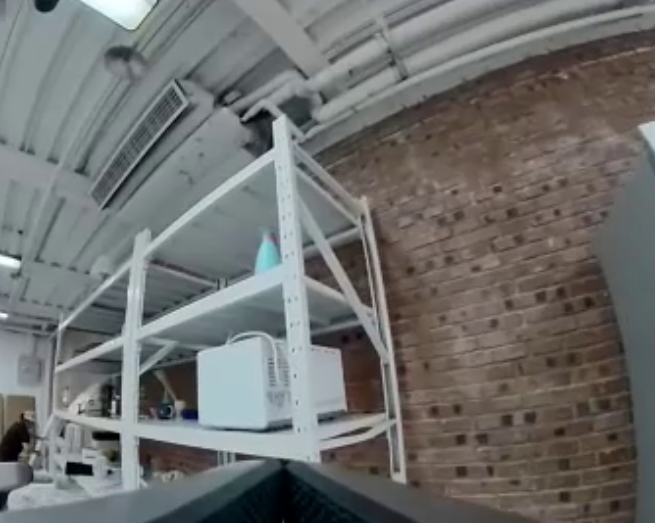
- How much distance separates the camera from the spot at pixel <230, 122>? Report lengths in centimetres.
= 153.2
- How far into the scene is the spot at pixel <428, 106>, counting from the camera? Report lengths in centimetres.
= 150.1
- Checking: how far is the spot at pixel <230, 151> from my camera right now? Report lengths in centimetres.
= 171.4
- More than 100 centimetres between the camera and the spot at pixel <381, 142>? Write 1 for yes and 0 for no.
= 1
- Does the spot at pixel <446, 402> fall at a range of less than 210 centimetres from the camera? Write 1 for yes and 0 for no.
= 1
